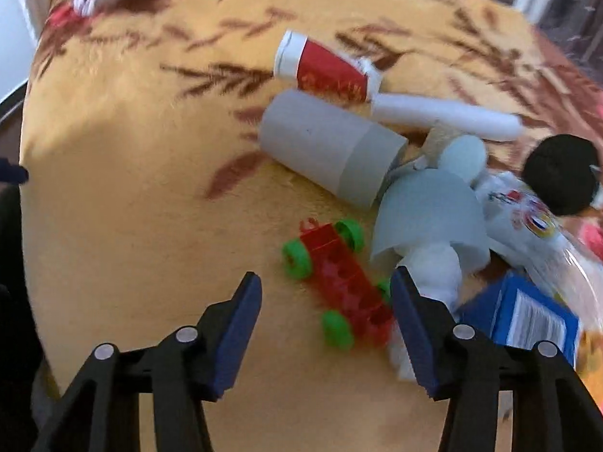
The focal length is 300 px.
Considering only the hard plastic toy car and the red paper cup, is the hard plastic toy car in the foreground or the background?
the foreground

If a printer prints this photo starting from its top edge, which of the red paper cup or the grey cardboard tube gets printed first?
the red paper cup

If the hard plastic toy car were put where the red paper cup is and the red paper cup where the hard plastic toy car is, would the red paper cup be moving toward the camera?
yes

